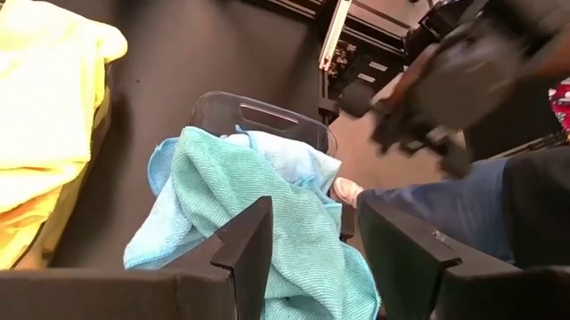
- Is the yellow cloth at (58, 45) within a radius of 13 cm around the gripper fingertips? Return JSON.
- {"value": false}
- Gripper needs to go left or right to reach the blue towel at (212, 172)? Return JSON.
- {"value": "left"}
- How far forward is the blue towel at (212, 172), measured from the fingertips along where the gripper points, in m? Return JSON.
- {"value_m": 0.117}
